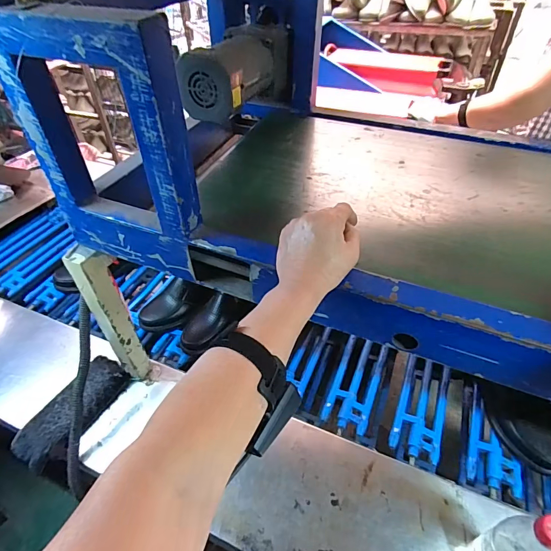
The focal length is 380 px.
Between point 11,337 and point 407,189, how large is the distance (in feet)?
3.022

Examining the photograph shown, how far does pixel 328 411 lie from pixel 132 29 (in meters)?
0.705

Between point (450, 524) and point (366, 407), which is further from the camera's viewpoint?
point (366, 407)

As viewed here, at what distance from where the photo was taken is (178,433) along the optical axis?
0.764ft

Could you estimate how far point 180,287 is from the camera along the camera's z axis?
2.984ft

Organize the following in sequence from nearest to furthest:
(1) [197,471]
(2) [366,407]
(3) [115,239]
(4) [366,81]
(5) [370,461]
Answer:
1. (1) [197,471]
2. (3) [115,239]
3. (5) [370,461]
4. (2) [366,407]
5. (4) [366,81]

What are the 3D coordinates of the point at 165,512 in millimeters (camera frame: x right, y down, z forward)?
(-62, 134, 213)

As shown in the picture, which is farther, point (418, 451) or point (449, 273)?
point (418, 451)

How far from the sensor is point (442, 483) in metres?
0.639

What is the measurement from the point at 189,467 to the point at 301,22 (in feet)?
2.364

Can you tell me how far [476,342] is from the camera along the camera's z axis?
0.388 m

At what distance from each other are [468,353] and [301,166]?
0.382m

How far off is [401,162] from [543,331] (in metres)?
0.353

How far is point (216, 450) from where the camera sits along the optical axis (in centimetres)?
25.1

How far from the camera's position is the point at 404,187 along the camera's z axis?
56.3cm

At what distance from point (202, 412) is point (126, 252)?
1.200 ft

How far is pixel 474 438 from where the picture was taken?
0.721m

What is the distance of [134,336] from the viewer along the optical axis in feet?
2.365

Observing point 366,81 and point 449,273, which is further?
point 366,81

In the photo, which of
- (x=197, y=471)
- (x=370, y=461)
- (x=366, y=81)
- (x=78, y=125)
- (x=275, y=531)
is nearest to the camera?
(x=197, y=471)

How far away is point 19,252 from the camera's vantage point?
44.06 inches

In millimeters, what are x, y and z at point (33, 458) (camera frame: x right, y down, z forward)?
(-431, 326, 669)

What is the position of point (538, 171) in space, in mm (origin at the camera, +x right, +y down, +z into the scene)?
(413, -162, 588)
